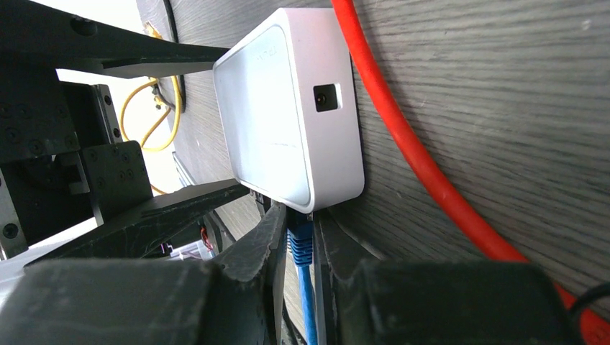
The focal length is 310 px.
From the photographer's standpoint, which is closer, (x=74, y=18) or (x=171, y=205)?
(x=74, y=18)

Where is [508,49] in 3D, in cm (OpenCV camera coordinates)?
(4.2, -2.6, 6.4)

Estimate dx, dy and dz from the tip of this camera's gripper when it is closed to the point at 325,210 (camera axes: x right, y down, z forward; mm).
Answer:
(11, -1, -21)

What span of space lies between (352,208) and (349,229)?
1.2 cm

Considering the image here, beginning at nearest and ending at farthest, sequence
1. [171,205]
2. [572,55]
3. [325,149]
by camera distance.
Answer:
[572,55]
[325,149]
[171,205]

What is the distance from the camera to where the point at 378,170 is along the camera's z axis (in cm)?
11.0

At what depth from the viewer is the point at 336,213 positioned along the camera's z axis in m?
0.144

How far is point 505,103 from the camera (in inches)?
2.65

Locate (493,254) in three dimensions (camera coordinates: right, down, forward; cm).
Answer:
(4.5, 1.9, 7.4)

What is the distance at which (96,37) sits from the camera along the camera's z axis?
13.5 cm

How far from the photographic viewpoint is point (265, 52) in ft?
0.361

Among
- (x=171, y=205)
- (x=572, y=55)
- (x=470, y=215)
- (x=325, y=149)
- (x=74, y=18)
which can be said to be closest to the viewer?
(x=572, y=55)

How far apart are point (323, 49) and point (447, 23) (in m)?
0.039

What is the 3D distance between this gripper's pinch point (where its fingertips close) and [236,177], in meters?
0.055

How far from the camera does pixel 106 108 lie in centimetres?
18.4

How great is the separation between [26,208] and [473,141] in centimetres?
17.7

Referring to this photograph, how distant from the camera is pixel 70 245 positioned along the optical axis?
0.127m

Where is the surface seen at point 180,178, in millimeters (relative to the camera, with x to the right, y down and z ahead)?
(-322, 12, 788)

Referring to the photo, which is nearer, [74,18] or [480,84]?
[480,84]

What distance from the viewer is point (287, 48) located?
0.322ft

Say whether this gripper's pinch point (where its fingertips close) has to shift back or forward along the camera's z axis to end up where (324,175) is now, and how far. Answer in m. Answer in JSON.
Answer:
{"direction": "back", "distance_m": 0.042}

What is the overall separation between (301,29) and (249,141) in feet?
0.209

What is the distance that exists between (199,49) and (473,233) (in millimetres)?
158

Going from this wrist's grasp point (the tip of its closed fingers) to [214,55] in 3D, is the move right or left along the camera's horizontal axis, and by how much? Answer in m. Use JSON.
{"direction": "left", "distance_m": 0.049}

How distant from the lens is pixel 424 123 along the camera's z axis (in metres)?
0.087

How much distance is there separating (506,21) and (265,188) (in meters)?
0.109
